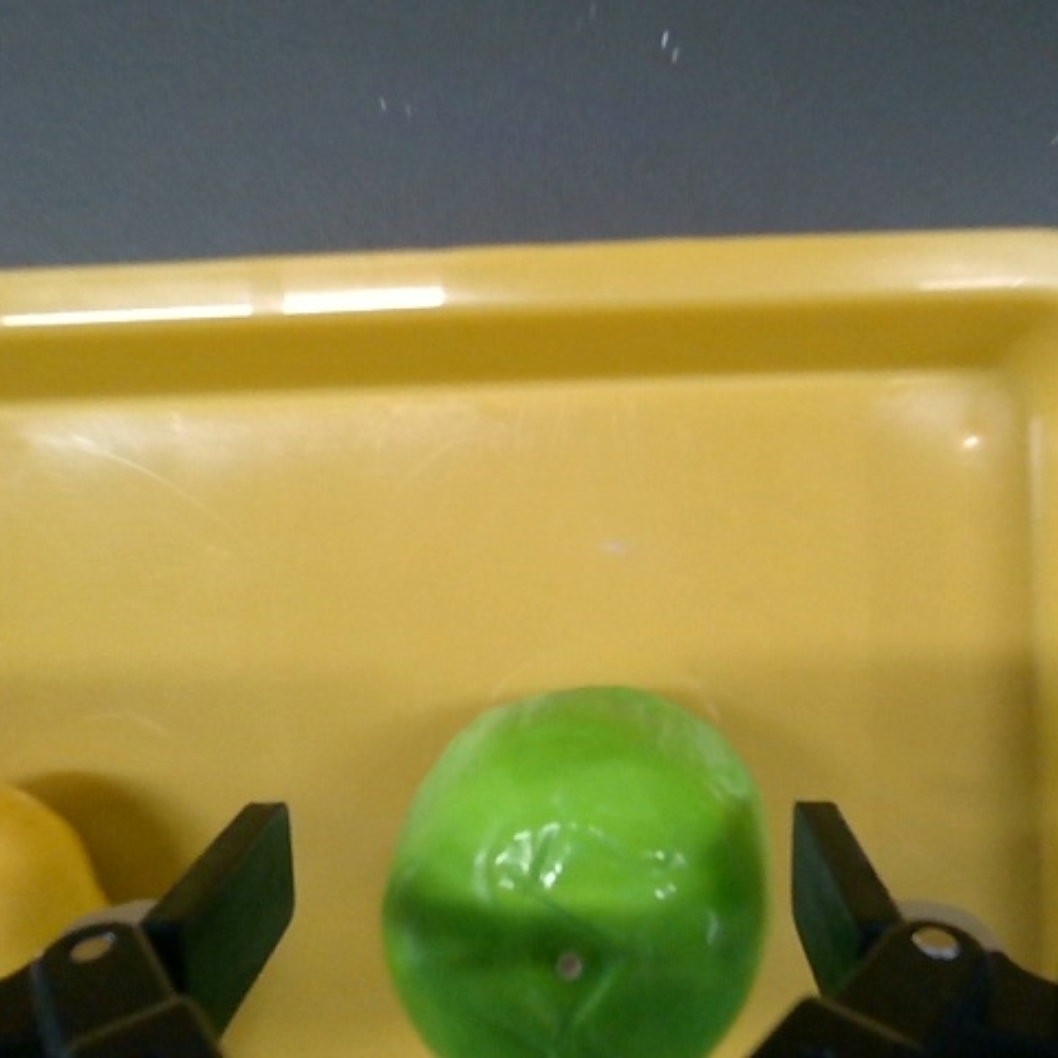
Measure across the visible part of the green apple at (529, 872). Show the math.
Actual size: about 6.7 cm
Edges: (391, 872), (763, 872)
Apparent size = 763 - 391 = 372 px
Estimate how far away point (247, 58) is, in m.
0.205
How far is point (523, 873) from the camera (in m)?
0.141
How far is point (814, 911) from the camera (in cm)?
13.3
